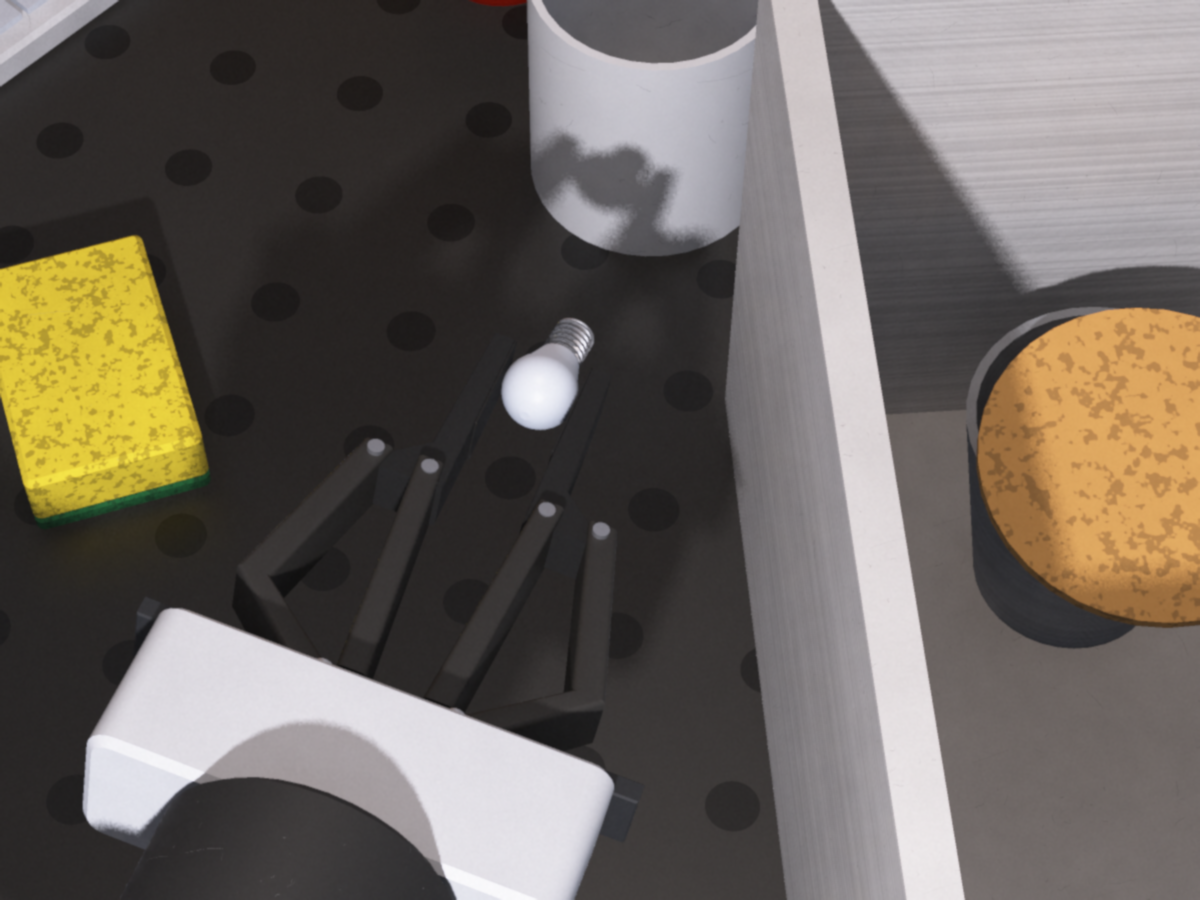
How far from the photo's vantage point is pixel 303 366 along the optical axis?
2.980ft

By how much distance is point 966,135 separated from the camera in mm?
774

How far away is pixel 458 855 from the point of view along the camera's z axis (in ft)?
1.963

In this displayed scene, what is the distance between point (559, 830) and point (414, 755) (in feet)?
0.125

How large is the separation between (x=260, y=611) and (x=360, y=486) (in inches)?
1.92

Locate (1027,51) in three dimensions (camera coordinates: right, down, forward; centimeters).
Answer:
(12.1, -11.3, 74.5)

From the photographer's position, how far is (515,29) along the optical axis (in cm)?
99.4

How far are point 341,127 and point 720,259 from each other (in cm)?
15.0

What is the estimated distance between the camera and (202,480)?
877 mm

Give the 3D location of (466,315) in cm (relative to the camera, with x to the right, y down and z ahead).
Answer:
(-4.7, -4.7, 92.1)

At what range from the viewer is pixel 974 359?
87.2 centimetres

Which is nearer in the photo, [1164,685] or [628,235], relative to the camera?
[1164,685]

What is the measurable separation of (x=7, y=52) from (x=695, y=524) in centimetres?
31.7

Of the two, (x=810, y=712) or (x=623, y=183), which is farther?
(x=623, y=183)

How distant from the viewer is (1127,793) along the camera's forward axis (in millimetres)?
818

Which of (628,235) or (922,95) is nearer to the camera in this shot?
(922,95)

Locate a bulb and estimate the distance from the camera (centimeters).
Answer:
(548, 377), 71.2 centimeters

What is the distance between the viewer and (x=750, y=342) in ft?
2.659
